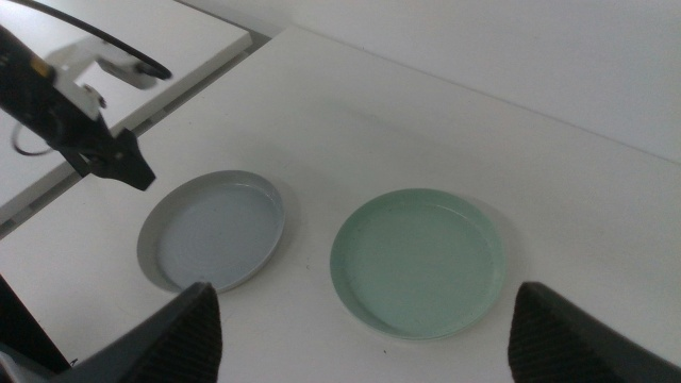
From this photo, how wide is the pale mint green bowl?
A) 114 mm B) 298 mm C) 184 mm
C) 184 mm
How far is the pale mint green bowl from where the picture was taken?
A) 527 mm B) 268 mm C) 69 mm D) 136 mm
A) 527 mm
